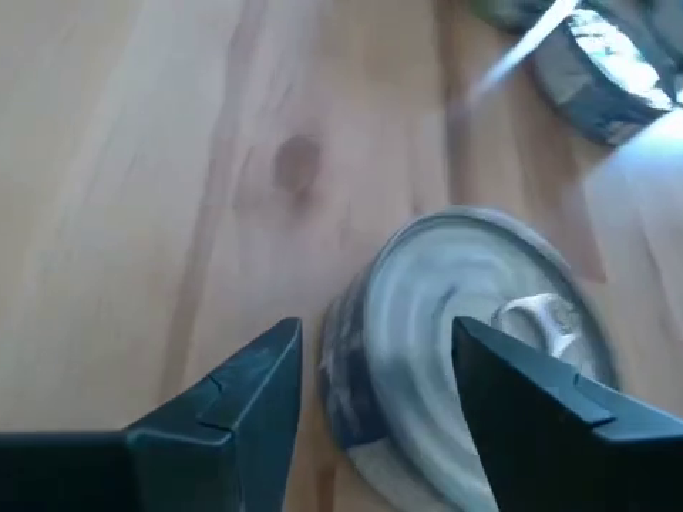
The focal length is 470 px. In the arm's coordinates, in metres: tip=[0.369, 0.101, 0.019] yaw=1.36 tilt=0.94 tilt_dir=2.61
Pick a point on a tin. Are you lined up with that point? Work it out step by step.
Tin: at (419, 342)
Where the gripper would land if it went straight down: (377, 342)
Offset right in the picture: about 0.012 m
Offset up in the picture: about 0.003 m
Picture right, in the arm's axes = (cos(yaw), sin(yaw)) = (cos(1.36), sin(1.36)) = (0.209, 0.978)
Picture up, in the arm's axes = (-sin(yaw), cos(yaw)) = (-0.978, 0.209)
Move = offset right * picture right + offset up * picture up = 0.012 * (0.209, 0.978) + 0.003 * (-0.978, 0.209) = (0.000, 0.012) m
Target = tip + move = (0.369, 0.101) + (0.000, 0.012) = (0.369, 0.113) m
Distance to move = sqrt(0.000^2 + 0.012^2) = 0.012 m
Lined up (within 0.02 m)? 0.012 < 0.02, so yes
